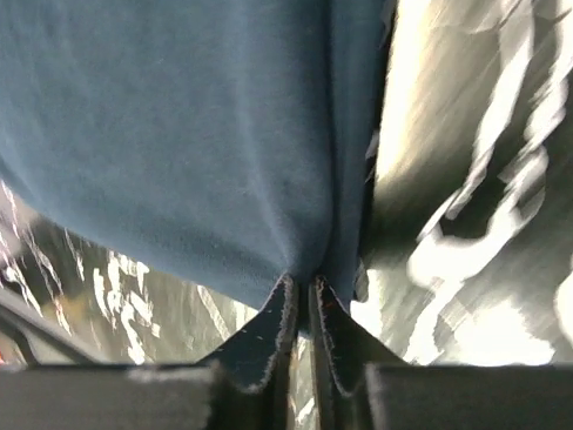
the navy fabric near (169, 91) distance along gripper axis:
5 centimetres
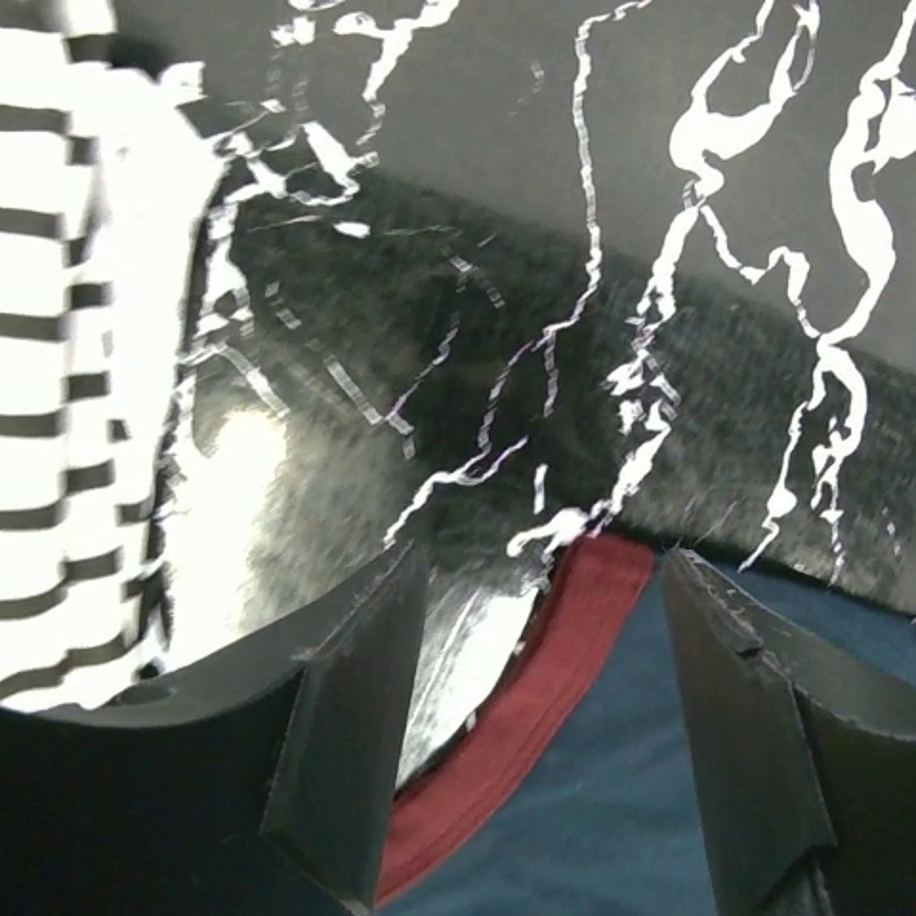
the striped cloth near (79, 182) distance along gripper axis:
5 centimetres
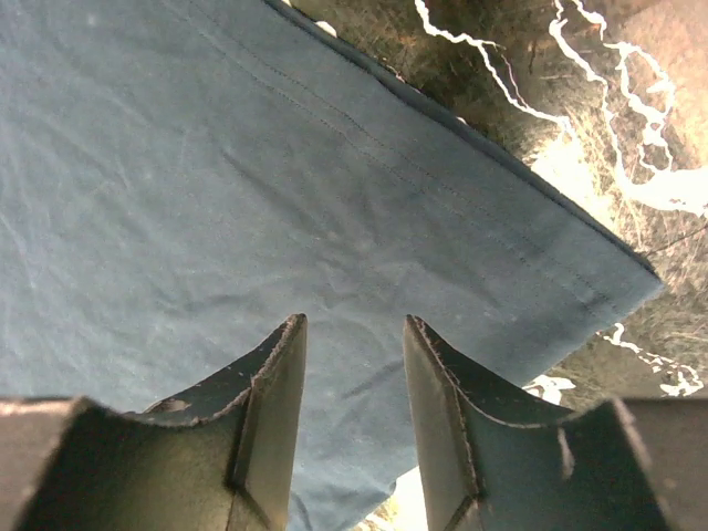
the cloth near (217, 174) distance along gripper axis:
7 centimetres
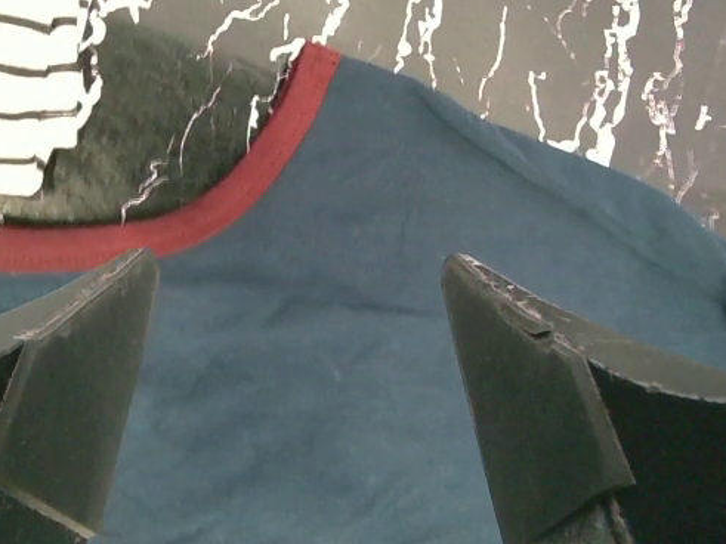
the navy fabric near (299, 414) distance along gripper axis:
2 centimetres
